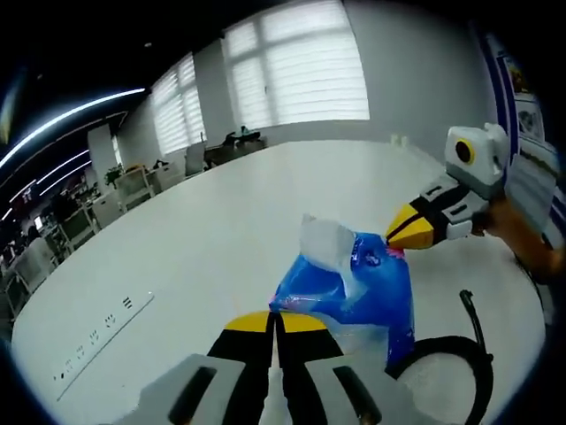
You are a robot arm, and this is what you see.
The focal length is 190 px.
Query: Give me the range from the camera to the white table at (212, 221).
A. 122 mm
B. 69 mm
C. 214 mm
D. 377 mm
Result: D. 377 mm
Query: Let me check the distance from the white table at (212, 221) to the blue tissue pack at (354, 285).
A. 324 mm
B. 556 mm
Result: A. 324 mm
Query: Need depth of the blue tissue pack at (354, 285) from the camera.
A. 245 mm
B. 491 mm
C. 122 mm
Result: C. 122 mm
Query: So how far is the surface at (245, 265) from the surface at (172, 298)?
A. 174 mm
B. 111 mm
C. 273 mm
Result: B. 111 mm
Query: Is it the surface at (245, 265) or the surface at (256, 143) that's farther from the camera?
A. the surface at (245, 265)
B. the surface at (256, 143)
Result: B. the surface at (256, 143)
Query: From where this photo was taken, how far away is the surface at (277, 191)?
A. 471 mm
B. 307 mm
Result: A. 471 mm
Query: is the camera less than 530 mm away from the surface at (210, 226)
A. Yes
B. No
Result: A. Yes
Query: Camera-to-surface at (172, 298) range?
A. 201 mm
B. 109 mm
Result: A. 201 mm
